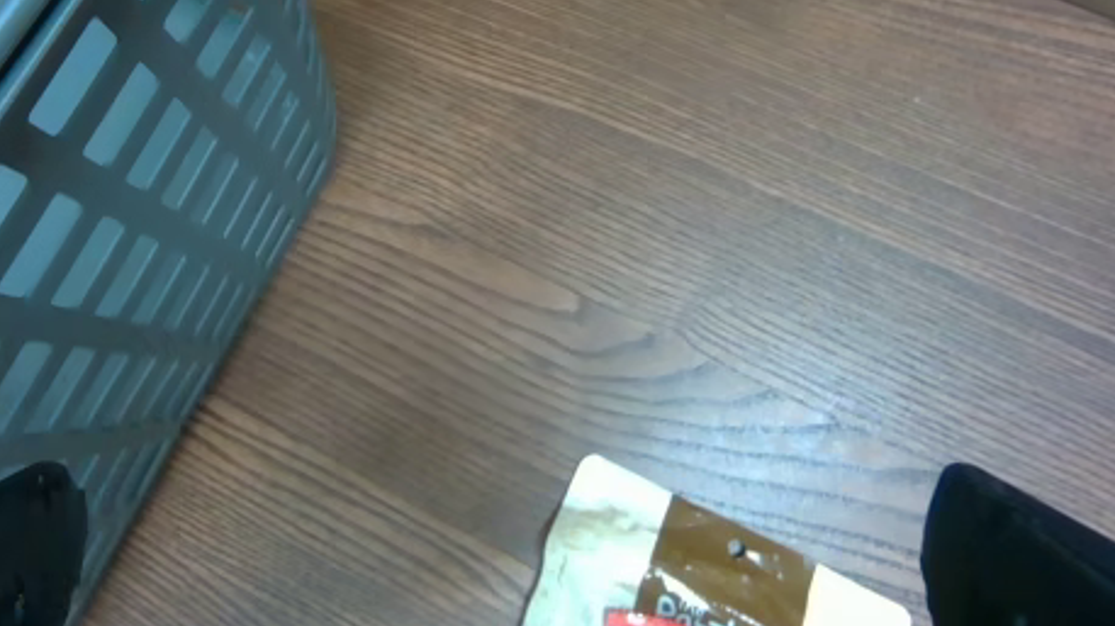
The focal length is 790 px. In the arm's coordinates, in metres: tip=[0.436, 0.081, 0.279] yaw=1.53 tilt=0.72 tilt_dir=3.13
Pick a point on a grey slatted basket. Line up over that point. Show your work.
Grey slatted basket: at (13, 230)
Where the gripper would land: (505, 464)
Error right in the picture ~ -0.107 m
Error up in the picture ~ 0.052 m
Picture right, in the arm's axes = (cos(yaw), sin(yaw)) = (cos(1.53), sin(1.53)) = (0.041, 0.999)
Picture up, in the arm's axes = (-sin(yaw), cos(yaw)) = (-0.999, 0.041)
Move = error right * picture right + error up * picture up = -0.107 * (0.041, 0.999) + 0.052 * (-0.999, 0.041) = (-0.056, -0.105) m
New position = tip + move = (0.436, 0.081) + (-0.056, -0.105) = (0.380, -0.024) m
Length of the move = sqrt((-0.056)**2 + (-0.105)**2) = 0.119 m
Lined up to begin with (within 0.02 m)? 0.119 >= 0.02, so no
